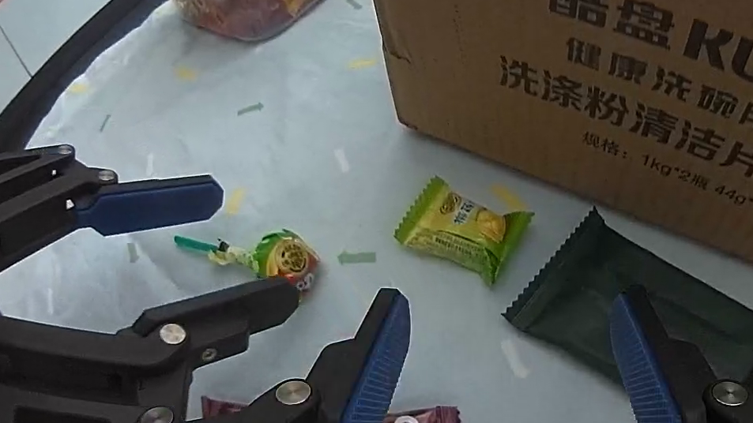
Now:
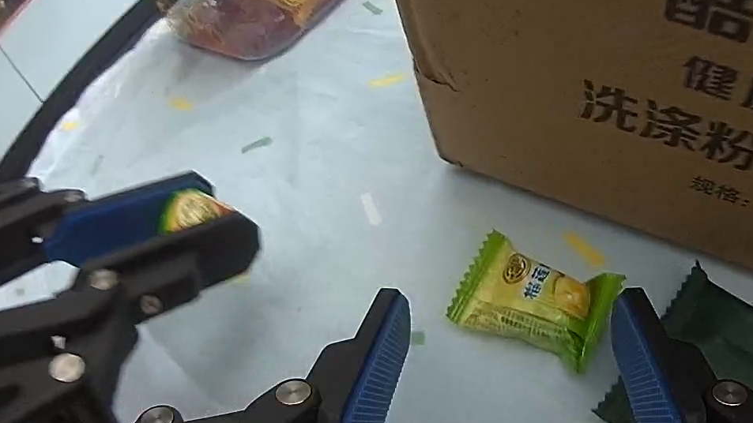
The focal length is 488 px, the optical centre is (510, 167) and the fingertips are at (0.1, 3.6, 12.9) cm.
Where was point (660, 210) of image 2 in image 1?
[565, 164]
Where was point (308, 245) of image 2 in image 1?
[289, 188]
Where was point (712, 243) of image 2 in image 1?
[607, 193]
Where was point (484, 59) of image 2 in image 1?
[431, 41]
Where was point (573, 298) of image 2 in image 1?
[491, 225]
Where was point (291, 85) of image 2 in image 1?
[282, 63]
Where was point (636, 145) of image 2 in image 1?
[539, 107]
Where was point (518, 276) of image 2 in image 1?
[451, 208]
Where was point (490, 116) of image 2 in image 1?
[436, 85]
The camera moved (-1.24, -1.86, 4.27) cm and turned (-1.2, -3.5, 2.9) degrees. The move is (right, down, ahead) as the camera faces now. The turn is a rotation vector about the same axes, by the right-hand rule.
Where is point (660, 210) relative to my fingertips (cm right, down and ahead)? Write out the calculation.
Match in image 1: (565, 164)
Lens distortion: too large to triangulate
Depth ≈ 13.3 cm
Right of the camera ≈ 4.3 cm
Down from the camera ≈ 1.2 cm
Offset = (right, down, depth) - fingertips = (4.3, 1.2, 13.3) - (0.1, 3.6, 12.9) = (4.2, -2.4, 0.4) cm
If I closed now, would that point be between the fingertips? no
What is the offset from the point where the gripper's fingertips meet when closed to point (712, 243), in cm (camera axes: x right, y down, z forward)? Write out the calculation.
Match in image 1: (607, 193)
Lens distortion: too large to triangulate
Depth ≈ 13.5 cm
Right of the camera ≈ 6.0 cm
Down from the camera ≈ 2.2 cm
Offset = (right, down, depth) - fingertips = (6.0, 2.2, 13.5) - (0.1, 3.6, 12.9) = (5.9, -1.4, 0.6) cm
If I closed now, would that point be between the fingertips? no
